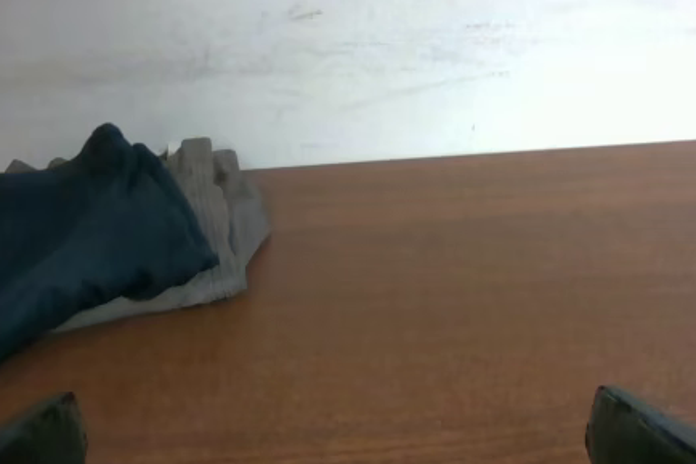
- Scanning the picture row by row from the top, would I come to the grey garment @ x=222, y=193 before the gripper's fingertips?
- Yes
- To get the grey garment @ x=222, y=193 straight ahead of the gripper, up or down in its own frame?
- Down
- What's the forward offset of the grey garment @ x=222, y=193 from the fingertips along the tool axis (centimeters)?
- Roughly 40.3 centimeters
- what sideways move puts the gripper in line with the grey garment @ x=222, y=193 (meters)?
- Left 0.116 meters
